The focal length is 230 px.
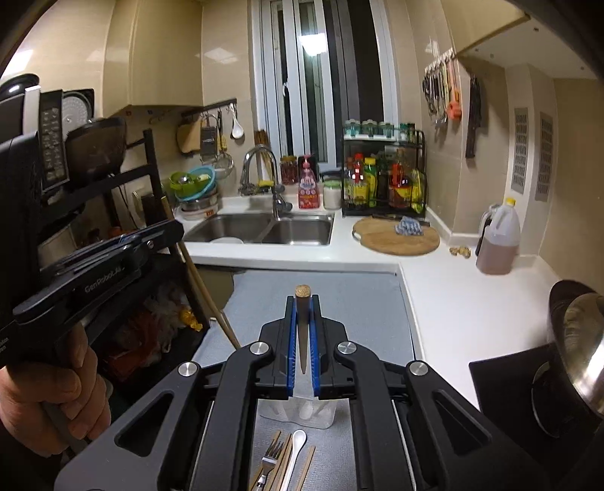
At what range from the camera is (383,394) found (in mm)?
56

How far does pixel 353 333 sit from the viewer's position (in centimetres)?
51.5

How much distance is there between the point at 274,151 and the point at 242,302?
0.951 m

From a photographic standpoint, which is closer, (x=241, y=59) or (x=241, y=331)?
(x=241, y=331)

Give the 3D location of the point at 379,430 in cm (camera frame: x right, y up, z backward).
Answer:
(2.0, -4.8, -4.4)

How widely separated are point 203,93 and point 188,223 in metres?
0.783

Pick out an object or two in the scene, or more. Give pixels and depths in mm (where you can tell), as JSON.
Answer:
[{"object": "fork", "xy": [270, 463]}, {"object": "grey mat", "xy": [339, 302], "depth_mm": 617}, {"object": "white spoon", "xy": [296, 446], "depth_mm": 282}]

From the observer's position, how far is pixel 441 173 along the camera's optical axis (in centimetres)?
77.9

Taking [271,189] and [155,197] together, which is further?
[271,189]

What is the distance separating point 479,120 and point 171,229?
0.855 metres

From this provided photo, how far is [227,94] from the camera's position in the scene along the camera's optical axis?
3.442 ft

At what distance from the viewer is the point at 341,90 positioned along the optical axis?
3.404 feet

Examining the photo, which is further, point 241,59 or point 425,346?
point 241,59

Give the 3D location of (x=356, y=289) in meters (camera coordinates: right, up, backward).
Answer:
(0.160, -0.126, -0.655)

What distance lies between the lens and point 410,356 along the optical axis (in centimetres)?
42.7

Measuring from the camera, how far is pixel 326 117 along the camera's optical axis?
1.123 m

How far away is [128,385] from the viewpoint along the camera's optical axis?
0.538 meters

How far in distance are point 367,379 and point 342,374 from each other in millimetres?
10
